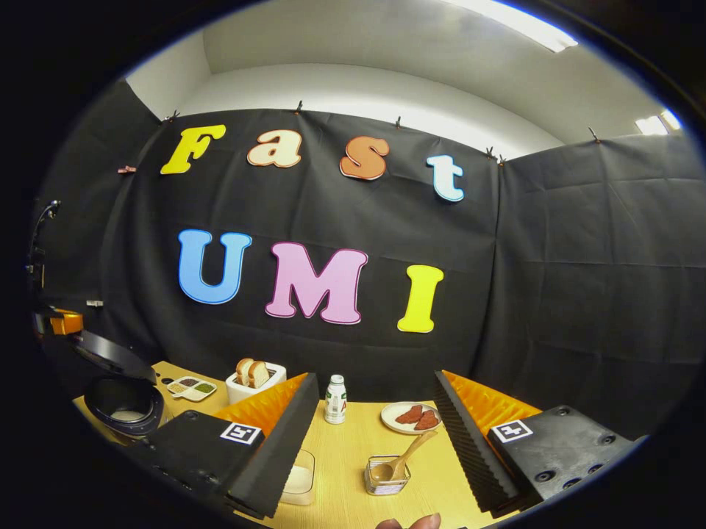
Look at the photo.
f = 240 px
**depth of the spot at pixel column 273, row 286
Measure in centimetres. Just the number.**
84.9

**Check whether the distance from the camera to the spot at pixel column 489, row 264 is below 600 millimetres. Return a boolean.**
False

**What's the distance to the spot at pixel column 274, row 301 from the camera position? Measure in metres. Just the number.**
0.840

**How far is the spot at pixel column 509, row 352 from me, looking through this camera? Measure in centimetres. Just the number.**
79.7

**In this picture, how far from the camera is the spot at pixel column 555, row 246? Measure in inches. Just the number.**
29.6

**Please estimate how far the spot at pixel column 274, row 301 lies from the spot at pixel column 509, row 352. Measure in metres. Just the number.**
1.000

